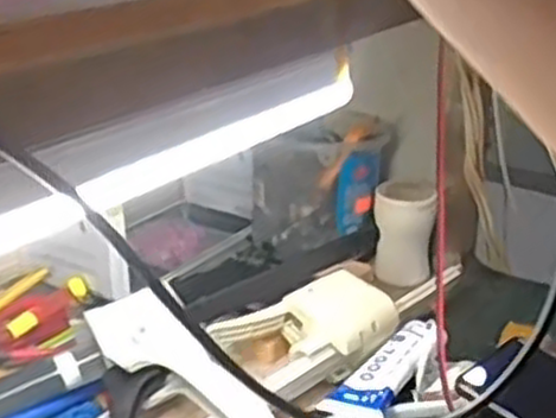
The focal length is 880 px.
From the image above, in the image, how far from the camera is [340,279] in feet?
2.17

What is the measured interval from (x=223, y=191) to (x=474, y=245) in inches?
10.18

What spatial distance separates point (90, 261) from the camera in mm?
717

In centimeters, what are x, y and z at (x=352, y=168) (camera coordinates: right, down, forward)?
(6.6, -3.4, 73.7)

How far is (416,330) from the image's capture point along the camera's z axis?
636 millimetres

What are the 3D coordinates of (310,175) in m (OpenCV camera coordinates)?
(0.030, -0.028, 0.738)

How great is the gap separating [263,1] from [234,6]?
17mm

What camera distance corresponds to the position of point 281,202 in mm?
758

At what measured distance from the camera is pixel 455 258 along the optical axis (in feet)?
2.53

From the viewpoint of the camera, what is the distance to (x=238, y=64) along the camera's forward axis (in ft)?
1.49

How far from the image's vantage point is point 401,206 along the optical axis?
0.74 meters

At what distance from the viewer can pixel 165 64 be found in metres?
0.41

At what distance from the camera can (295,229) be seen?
0.76 m

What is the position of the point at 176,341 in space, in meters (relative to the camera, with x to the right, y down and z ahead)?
(-0.062, 0.086, 0.581)
